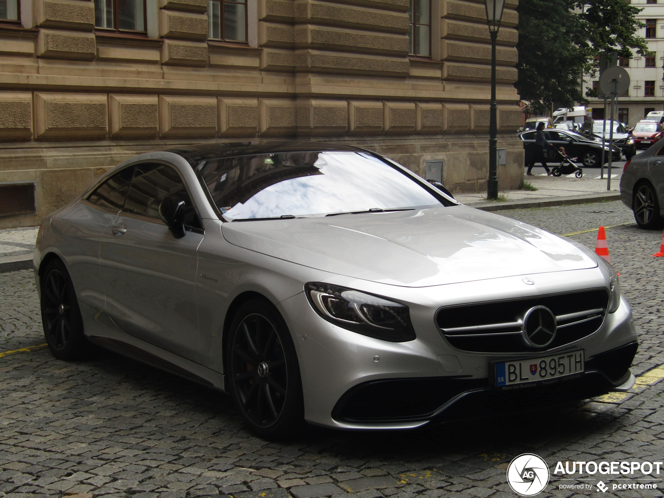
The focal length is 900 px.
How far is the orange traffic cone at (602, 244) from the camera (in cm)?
928.9
